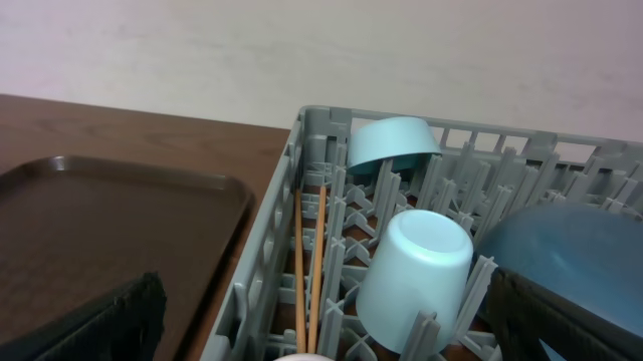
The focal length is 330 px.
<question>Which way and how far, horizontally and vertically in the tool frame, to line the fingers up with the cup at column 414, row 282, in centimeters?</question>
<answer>right by 6.0 cm, then down by 7.4 cm</answer>
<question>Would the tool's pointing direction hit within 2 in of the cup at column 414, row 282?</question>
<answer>no</answer>
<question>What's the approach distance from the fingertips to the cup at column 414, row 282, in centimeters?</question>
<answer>8.8 cm</answer>
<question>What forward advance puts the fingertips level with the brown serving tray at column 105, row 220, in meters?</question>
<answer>0.233 m</answer>
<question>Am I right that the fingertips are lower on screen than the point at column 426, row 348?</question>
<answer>no</answer>
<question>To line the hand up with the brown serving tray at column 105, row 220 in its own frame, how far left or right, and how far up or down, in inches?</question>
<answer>left by 9.3 in, then down by 4.7 in</answer>
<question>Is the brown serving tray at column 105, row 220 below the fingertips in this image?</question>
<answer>no</answer>
